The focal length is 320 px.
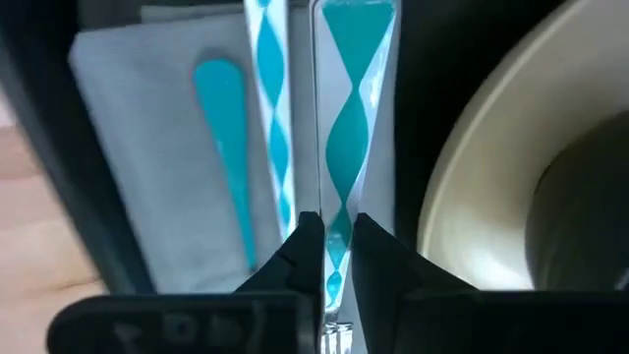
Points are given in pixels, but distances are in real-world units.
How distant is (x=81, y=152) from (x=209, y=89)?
0.218ft

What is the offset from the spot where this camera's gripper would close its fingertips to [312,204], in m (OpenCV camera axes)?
(-0.011, -0.004, 0.060)

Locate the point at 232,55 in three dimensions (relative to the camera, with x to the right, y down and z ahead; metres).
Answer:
(-0.035, -0.052, 0.136)

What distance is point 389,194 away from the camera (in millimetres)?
168

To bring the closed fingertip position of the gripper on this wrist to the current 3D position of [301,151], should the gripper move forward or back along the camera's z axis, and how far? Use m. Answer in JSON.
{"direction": "forward", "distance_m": 0.047}

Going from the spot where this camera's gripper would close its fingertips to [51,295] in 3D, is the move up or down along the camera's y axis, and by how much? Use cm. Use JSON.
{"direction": "down", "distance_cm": 5.7}

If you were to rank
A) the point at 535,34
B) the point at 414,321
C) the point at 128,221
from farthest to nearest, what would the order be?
the point at 128,221 > the point at 535,34 > the point at 414,321

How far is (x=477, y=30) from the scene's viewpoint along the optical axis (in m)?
0.139

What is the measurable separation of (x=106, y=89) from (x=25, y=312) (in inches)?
6.62

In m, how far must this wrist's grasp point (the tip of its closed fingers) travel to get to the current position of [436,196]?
0.063

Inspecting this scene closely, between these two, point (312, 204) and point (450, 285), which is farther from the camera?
point (312, 204)

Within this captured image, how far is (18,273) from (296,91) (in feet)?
0.657

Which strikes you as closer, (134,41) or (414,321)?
(414,321)

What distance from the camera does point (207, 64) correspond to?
137mm

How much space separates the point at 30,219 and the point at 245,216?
0.120m

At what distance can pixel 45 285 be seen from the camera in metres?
0.196

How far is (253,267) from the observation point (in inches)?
7.53

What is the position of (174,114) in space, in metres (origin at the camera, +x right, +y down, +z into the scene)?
(-0.065, -0.029, 0.149)

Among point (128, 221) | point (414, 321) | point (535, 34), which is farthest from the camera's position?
point (128, 221)

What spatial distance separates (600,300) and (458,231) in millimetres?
144

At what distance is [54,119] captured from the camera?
5.34 inches

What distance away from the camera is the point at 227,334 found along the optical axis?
3.6cm

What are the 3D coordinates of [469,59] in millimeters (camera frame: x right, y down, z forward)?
(71, -53, 144)

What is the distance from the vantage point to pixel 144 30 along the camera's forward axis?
132 millimetres

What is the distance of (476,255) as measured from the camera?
0.180 metres

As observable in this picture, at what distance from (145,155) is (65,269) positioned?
0.104 m
